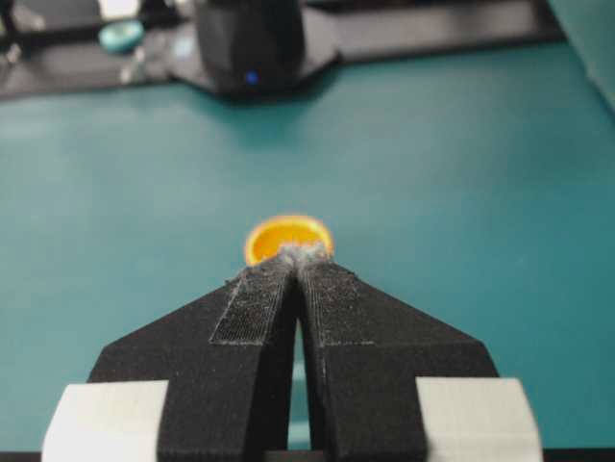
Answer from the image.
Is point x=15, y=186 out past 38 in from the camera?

no

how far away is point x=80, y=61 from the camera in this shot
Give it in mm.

770 mm

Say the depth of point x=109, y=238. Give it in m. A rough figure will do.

0.54 m

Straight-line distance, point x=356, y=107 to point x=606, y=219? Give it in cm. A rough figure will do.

27 cm

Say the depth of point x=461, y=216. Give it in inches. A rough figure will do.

21 in

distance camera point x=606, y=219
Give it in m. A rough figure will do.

0.51 m

